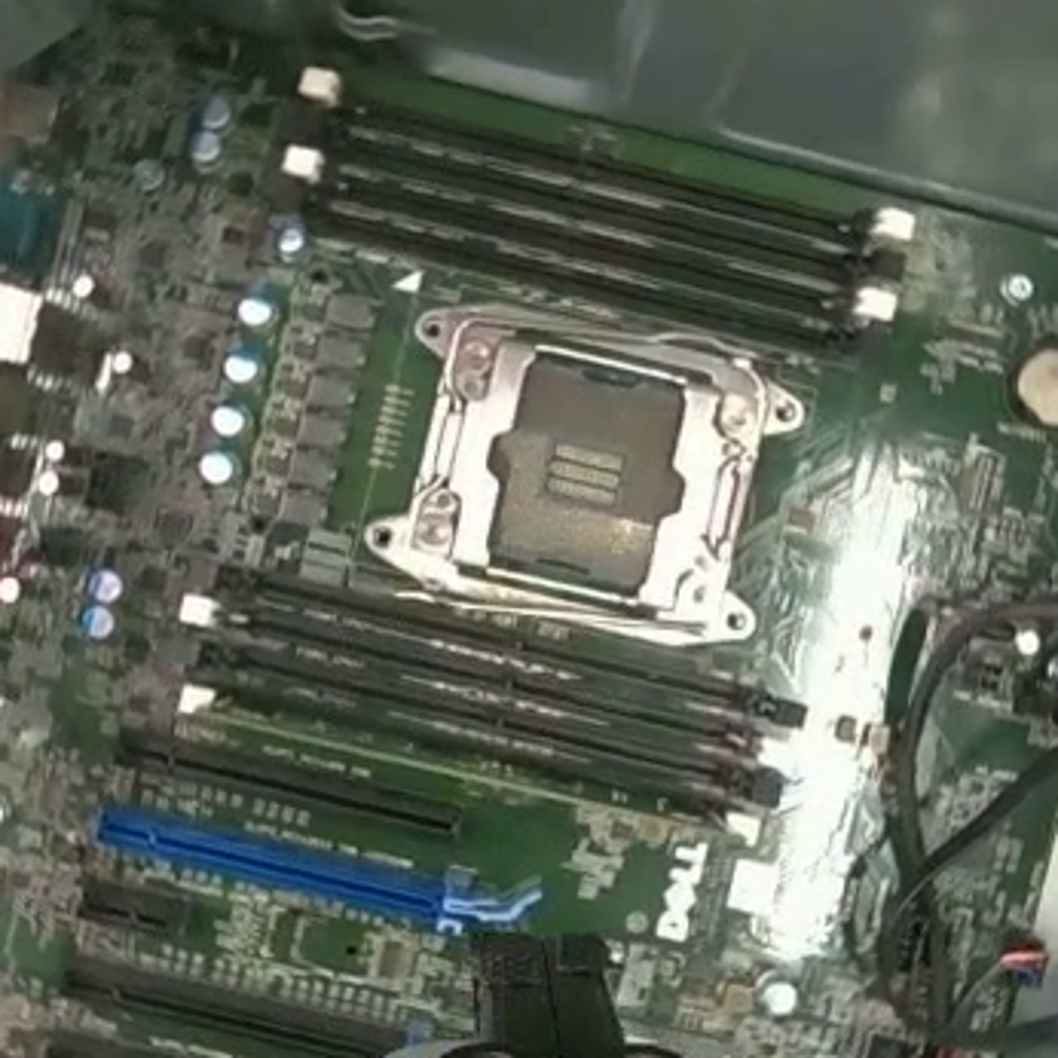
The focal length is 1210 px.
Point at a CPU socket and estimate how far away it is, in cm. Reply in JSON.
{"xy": [591, 454], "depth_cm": 31.8}
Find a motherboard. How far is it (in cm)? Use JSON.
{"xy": [469, 478], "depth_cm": 31.6}
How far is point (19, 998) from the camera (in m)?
0.319
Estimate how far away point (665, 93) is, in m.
0.299
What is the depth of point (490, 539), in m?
0.317
